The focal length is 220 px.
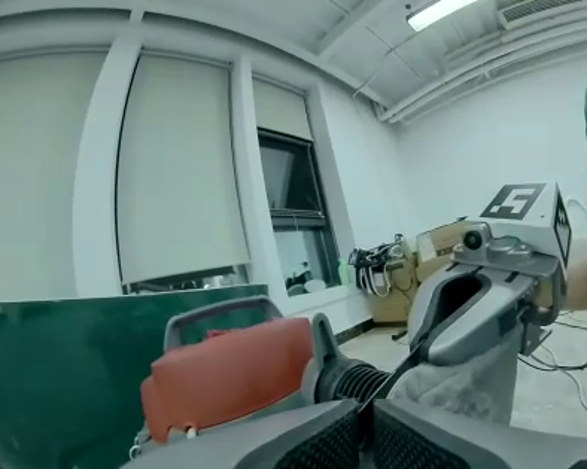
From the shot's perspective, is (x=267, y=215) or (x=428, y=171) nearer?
(x=267, y=215)

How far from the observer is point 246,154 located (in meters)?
1.632

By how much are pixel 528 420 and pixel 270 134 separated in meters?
2.416

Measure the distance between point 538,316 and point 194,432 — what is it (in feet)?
0.985

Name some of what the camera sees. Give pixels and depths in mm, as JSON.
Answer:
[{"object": "black ribbed inlet", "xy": [346, 381], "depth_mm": 137}]

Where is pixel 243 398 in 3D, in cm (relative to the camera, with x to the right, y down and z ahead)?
(-4.6, 12.1, 15.0)

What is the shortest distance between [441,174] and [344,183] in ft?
4.660

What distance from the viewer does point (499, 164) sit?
1886 mm

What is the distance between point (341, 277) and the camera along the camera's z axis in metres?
1.842

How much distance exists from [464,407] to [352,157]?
7.881 ft

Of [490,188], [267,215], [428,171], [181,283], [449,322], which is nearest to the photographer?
[449,322]

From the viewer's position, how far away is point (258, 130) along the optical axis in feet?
6.622

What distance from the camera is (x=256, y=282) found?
59.71 inches

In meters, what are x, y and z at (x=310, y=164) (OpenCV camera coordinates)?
(0.152, -0.702, 2.316)

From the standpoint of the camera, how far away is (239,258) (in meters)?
1.530

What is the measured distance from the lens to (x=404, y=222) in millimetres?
2475

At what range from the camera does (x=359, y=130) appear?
252.2cm

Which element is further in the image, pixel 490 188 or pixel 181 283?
pixel 490 188
